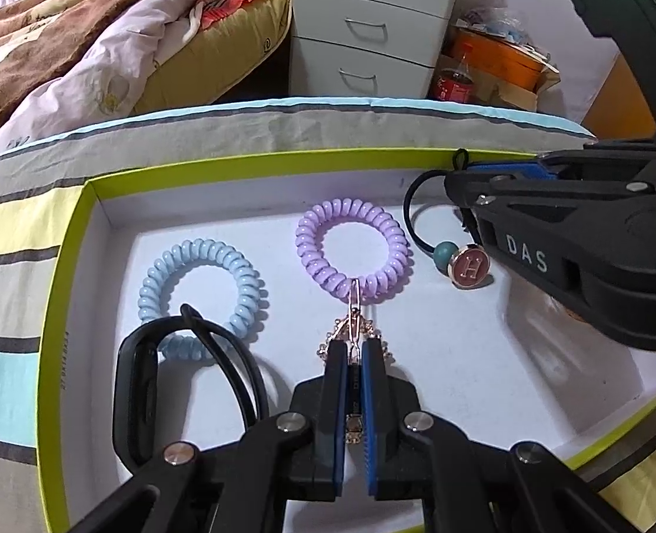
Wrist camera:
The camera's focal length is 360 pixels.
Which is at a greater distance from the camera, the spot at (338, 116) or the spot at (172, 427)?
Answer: spot at (338, 116)
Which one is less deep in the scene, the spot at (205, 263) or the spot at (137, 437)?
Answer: spot at (137, 437)
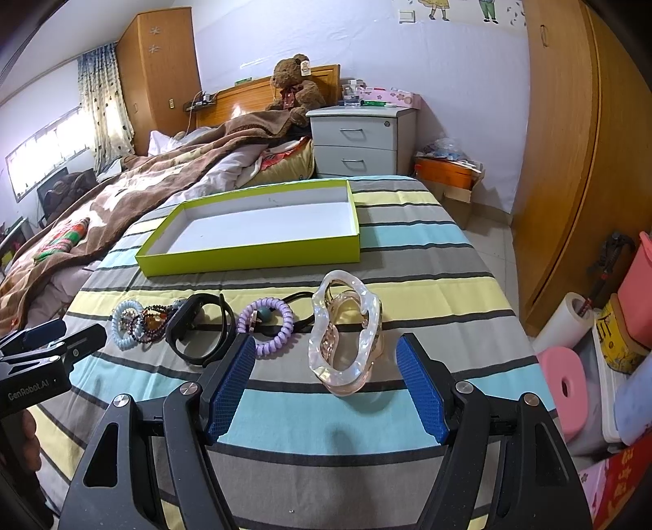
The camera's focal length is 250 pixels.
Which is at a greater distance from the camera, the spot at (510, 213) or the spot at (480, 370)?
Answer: spot at (510, 213)
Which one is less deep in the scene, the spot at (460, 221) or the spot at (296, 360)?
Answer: spot at (296, 360)
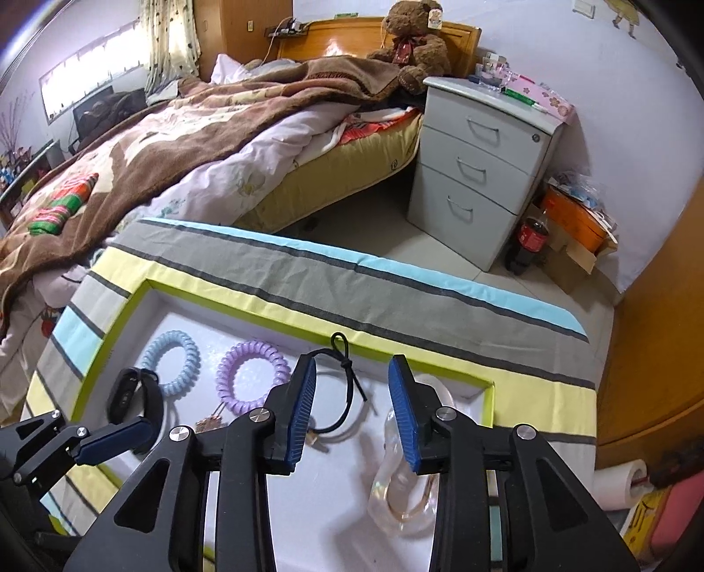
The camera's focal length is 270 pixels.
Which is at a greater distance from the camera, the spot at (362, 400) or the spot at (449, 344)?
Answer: spot at (449, 344)
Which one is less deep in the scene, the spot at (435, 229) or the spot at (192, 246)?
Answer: spot at (192, 246)
